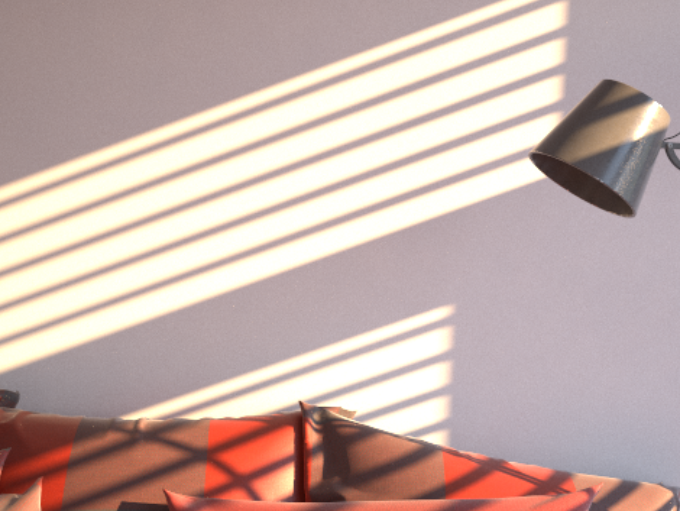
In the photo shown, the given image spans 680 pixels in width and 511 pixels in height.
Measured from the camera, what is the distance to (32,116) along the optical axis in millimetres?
2654

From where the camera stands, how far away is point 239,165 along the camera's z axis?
8.62ft

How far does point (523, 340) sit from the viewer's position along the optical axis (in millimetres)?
2593

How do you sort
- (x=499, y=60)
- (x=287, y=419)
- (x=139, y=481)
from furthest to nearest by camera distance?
(x=499, y=60) > (x=287, y=419) > (x=139, y=481)

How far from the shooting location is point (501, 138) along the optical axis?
8.50 feet

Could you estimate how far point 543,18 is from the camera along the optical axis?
2.58m

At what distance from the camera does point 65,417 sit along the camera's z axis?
2438mm

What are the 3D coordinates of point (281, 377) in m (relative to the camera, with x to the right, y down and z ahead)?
(-0.12, 0.25, 2.63)

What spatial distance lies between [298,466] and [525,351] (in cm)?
54

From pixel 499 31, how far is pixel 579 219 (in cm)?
40

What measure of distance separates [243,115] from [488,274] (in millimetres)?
587

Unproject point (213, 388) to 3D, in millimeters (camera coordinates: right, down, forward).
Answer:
(-262, 275, 2637)

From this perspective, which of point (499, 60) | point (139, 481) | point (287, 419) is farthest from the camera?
point (499, 60)

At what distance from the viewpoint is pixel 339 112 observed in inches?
103

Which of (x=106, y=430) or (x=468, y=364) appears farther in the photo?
(x=468, y=364)

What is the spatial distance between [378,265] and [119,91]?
632 millimetres

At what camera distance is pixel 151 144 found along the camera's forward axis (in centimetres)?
264

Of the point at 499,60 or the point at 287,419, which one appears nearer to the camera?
the point at 287,419

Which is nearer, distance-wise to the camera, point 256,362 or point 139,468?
point 139,468

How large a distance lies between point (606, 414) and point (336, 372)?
555 millimetres

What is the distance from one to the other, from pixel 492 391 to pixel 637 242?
0.41 m

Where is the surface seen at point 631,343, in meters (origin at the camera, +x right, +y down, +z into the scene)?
(0.58, 0.18, 2.58)

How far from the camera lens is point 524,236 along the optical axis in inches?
102
